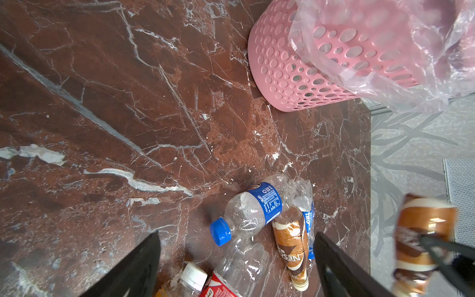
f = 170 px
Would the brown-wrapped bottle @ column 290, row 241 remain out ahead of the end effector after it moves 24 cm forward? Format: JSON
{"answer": false}

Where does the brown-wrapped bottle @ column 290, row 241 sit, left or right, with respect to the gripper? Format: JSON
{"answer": "right"}

